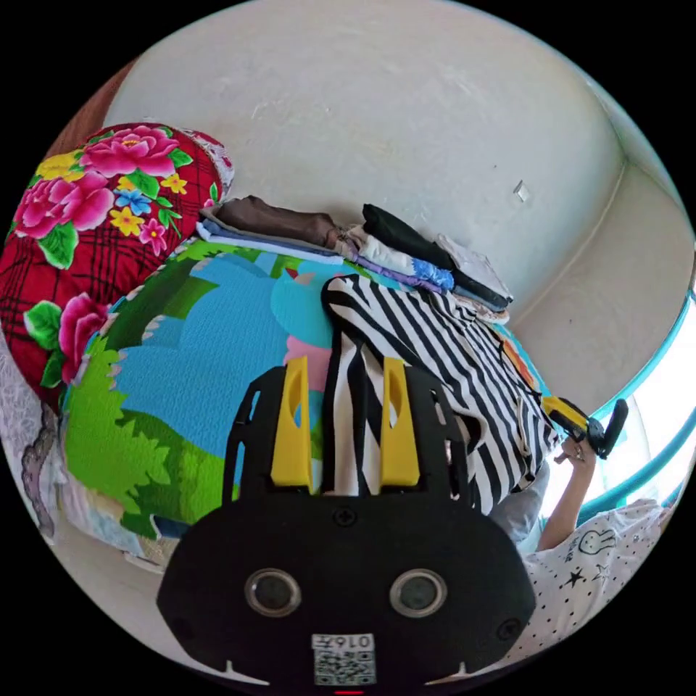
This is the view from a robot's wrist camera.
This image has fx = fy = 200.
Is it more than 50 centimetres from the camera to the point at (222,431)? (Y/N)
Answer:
N
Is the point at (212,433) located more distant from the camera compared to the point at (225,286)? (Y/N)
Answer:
N
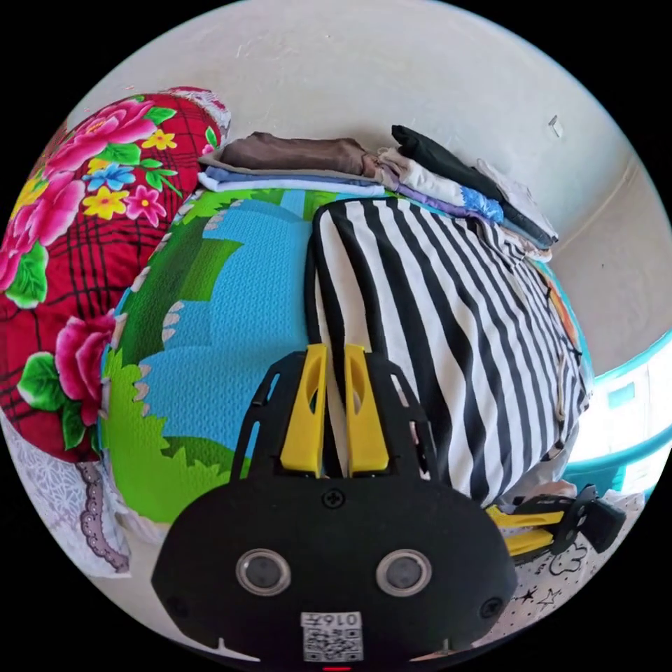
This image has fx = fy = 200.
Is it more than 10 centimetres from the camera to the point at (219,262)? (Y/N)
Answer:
Y
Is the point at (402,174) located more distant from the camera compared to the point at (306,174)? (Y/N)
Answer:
Y
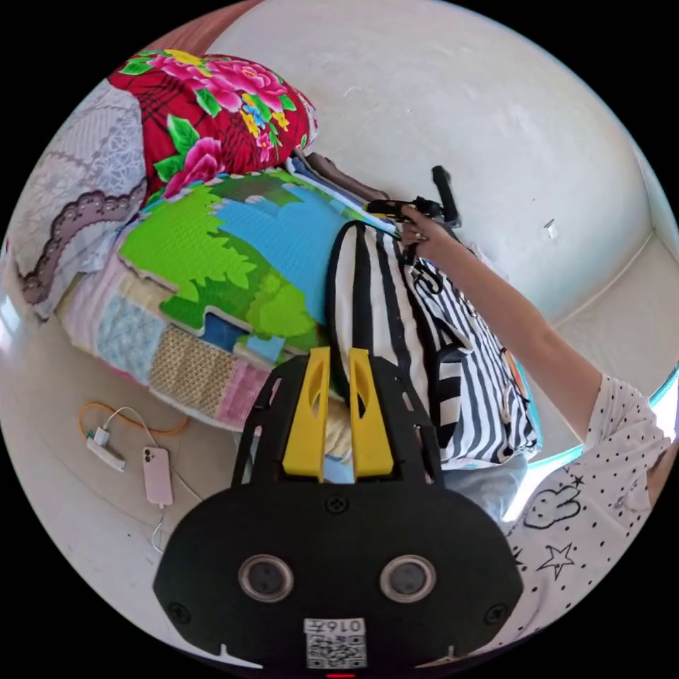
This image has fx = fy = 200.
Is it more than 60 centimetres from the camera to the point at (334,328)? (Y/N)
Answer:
N
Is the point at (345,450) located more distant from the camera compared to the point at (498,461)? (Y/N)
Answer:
N
